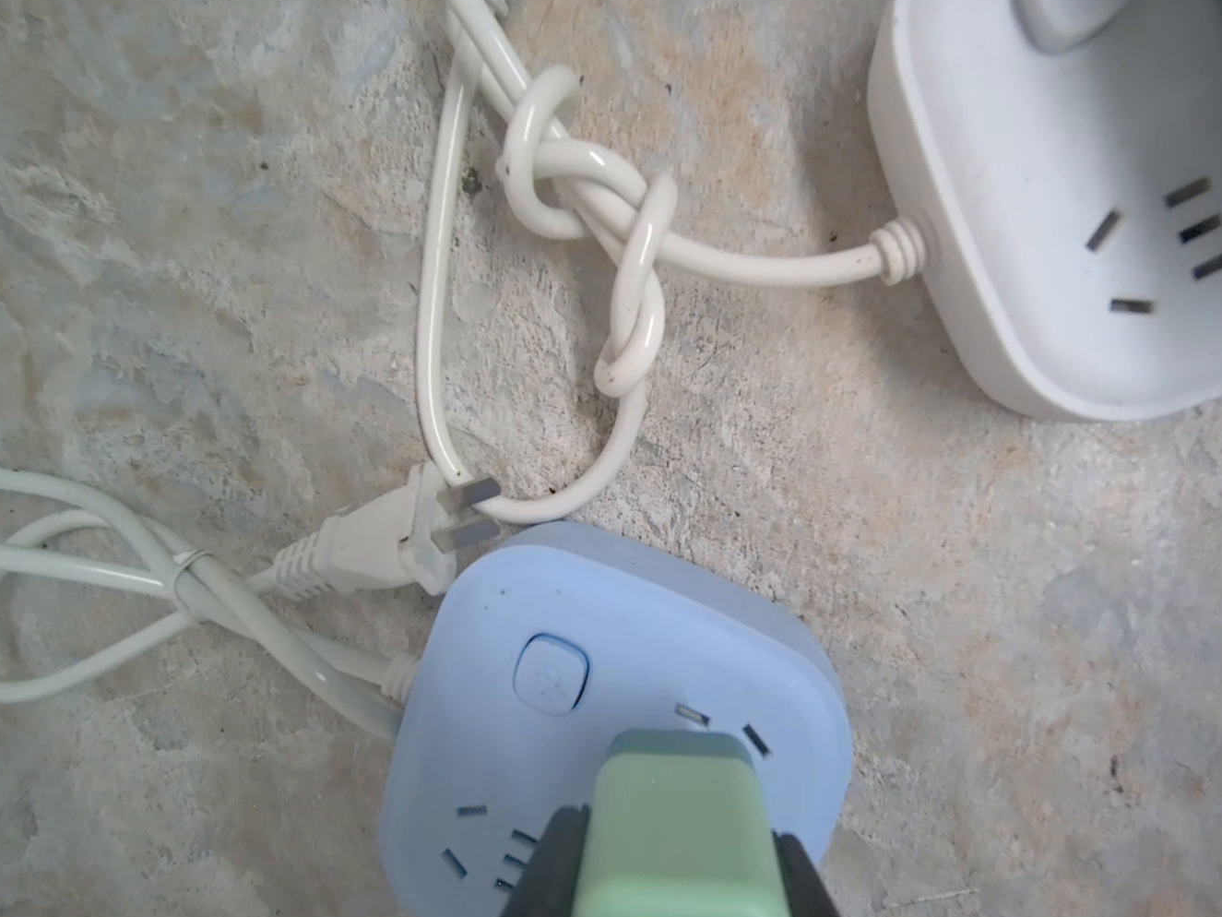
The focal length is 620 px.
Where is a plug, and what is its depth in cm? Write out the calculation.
Pixel: (390, 545)
Opposite edges: (324, 591), (499, 486)
Size in the image = sqrt((499 - 324)^2 + (591 - 486)^2) = 204 px
Physical size: about 4.8 cm
Depth = focal length * physical size / size in the image = 620 * 4.8 / 204 = 14.6 cm
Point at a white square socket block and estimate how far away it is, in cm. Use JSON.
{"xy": [1128, 287], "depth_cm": 11.1}
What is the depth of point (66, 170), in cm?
17.2
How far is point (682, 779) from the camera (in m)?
0.088
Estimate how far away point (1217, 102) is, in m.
0.106
